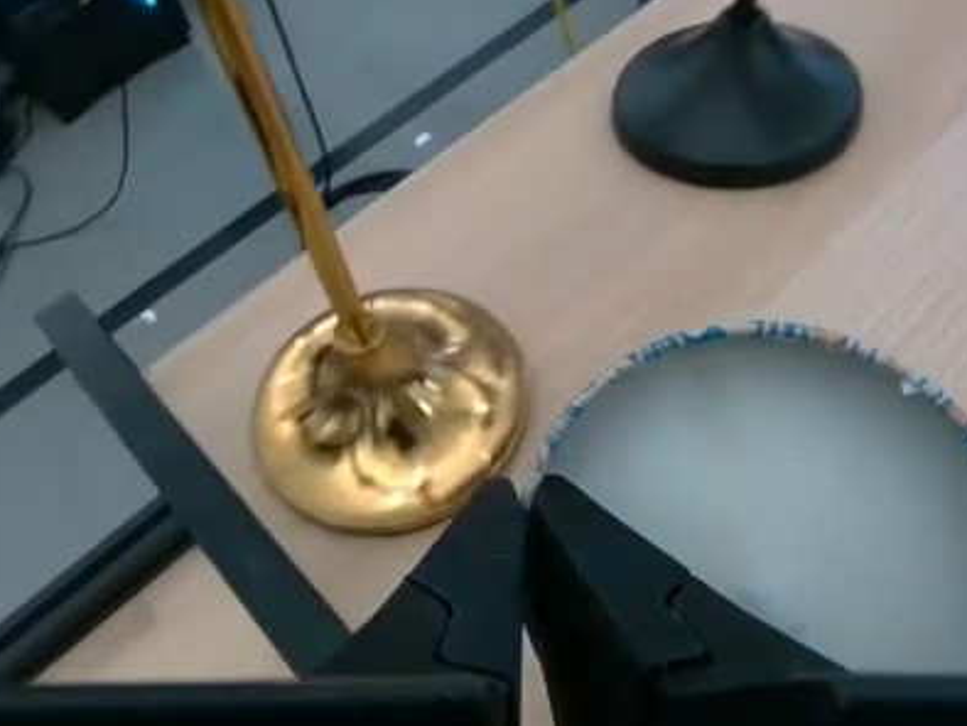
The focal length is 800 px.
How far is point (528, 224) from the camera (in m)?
0.219
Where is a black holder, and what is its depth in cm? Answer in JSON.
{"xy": [739, 91], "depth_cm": 21.1}
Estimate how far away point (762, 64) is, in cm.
21.0
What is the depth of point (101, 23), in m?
2.083
